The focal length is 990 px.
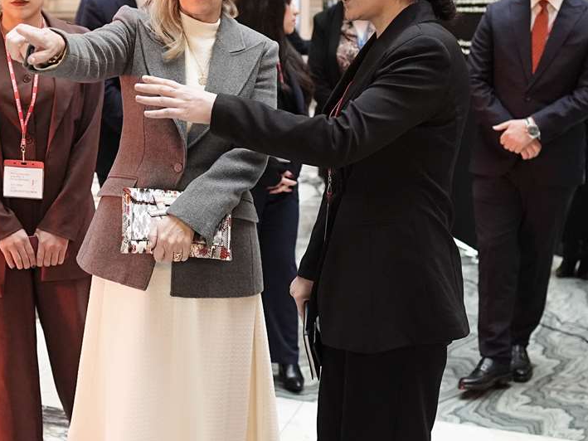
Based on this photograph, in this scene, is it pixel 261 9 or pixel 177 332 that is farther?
pixel 261 9

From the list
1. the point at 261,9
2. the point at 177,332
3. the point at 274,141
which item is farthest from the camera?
the point at 261,9

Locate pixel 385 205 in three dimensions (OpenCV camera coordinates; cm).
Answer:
(20, -3, 220)

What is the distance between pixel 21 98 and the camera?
2.78 metres

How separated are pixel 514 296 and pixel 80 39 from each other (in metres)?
2.62

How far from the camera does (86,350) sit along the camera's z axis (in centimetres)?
258

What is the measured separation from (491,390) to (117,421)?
2206 millimetres

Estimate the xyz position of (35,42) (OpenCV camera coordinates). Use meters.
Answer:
(-0.53, -0.37, 2.00)

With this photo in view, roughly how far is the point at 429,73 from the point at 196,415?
102 centimetres

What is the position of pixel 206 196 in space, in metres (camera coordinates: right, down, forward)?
(-0.20, -0.06, 2.30)

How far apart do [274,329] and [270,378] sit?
161 centimetres

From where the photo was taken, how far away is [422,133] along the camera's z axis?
7.15 ft

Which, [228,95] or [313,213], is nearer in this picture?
[228,95]

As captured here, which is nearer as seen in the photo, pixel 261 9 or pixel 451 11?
pixel 451 11

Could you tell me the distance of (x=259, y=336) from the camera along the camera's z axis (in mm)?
2534

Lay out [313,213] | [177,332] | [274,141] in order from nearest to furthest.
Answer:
[274,141] → [177,332] → [313,213]

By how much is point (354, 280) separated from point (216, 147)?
477 mm

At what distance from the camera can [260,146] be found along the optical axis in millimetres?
2014

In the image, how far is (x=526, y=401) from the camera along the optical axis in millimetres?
4152

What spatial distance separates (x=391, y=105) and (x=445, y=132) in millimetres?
206

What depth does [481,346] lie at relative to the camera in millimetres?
4288

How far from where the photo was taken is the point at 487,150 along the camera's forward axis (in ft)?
14.2

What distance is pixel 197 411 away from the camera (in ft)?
8.08
